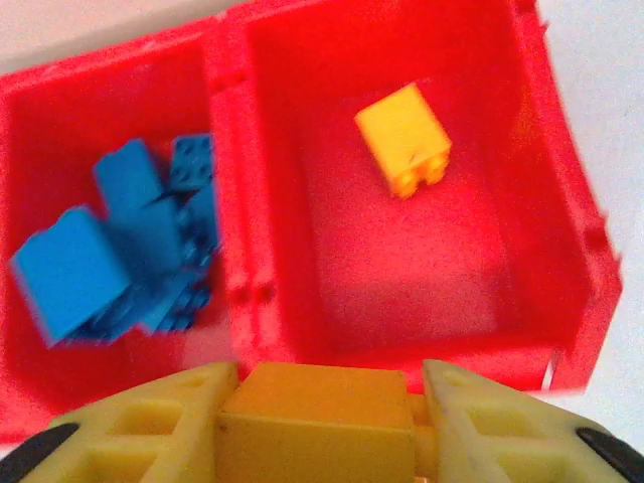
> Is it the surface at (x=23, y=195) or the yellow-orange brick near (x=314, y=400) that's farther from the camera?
It would be the surface at (x=23, y=195).
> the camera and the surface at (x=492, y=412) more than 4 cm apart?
yes
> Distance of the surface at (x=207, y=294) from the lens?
Its depth is about 21.9 cm.
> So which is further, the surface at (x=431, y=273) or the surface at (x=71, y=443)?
I think the surface at (x=431, y=273).
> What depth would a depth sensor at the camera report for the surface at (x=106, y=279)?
About 13.6 cm.
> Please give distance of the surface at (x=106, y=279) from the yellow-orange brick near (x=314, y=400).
The distance is about 9.7 cm.
